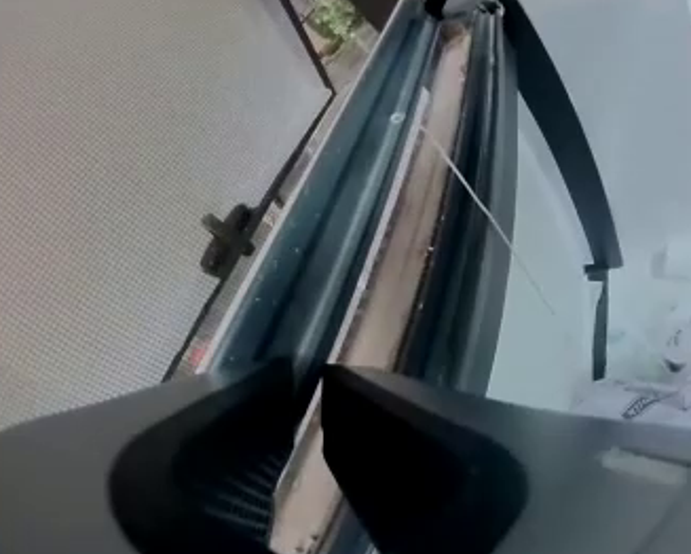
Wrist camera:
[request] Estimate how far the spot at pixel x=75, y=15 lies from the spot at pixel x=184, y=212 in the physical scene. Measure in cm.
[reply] 29.5 centimetres
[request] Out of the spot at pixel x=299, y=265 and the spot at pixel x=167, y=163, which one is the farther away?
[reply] The spot at pixel x=167, y=163
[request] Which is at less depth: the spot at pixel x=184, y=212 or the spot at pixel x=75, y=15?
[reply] The spot at pixel x=75, y=15
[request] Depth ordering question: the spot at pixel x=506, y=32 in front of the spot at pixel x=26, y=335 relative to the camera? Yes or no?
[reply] No
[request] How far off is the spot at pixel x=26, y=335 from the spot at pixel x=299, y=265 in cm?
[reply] 36.6 centimetres
